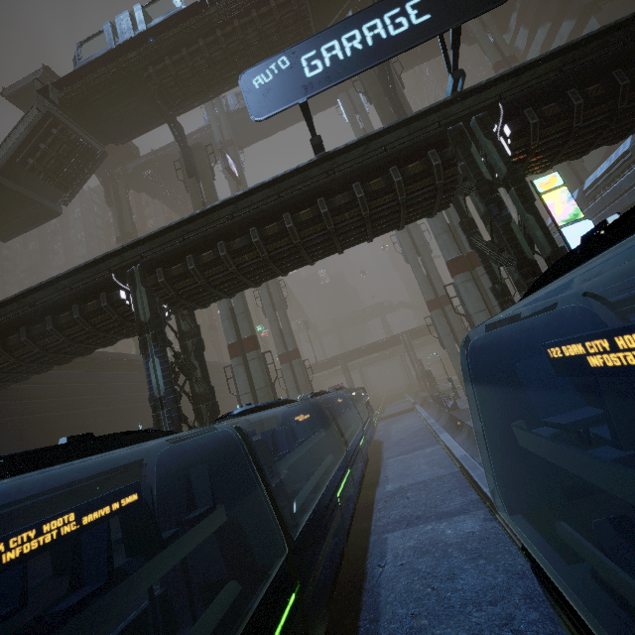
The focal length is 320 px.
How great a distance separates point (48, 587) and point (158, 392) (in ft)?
25.3

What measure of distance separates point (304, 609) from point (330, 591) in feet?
7.27

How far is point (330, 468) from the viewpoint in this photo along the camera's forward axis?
514 inches

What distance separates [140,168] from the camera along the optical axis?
43.2 meters

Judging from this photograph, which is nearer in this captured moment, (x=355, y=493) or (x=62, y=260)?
(x=355, y=493)

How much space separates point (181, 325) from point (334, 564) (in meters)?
11.4

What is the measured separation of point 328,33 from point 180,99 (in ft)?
60.9

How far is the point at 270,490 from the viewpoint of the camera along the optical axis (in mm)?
6746

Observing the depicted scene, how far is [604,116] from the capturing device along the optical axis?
10.3 metres

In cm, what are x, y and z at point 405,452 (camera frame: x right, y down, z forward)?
(676, 1043, 2445)

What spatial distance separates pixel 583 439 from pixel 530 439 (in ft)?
1.87

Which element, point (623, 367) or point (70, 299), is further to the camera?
point (70, 299)

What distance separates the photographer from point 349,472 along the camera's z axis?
13.7 meters

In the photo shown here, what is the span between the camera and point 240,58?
21.9 metres

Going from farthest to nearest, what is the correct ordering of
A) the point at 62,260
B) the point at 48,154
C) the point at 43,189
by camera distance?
1. the point at 62,260
2. the point at 43,189
3. the point at 48,154

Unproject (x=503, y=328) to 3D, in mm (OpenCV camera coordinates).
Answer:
(3008, 184, 5133)

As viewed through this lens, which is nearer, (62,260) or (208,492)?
(208,492)

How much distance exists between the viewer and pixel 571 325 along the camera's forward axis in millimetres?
4926

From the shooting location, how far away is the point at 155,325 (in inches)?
484

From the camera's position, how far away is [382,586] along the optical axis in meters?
9.53

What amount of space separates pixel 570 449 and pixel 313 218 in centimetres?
1022

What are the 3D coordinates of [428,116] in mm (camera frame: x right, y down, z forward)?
(3610, -6556, 10359)

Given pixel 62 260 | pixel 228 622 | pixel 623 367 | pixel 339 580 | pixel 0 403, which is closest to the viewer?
pixel 623 367
